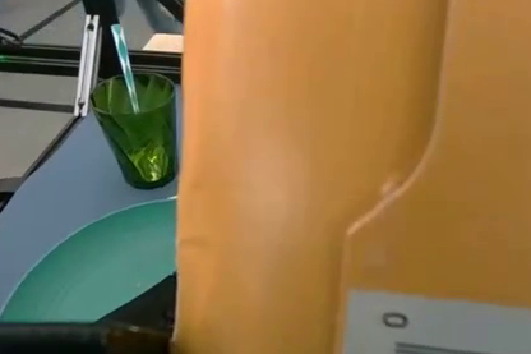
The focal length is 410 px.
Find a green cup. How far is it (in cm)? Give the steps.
Position in the image: (139, 132)
Endpoints: (105, 133), (175, 129)
Size in pixels = √((175 - 105)² + (133 - 129)²) = 70 px
Physical size ≈ 6.8 cm
Depth = focal length · physical size / size in pixels = 410 · 6.8 / 70 = 39.8 cm
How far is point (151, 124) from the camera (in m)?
0.41
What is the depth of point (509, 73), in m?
0.05
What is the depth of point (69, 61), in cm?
66.7
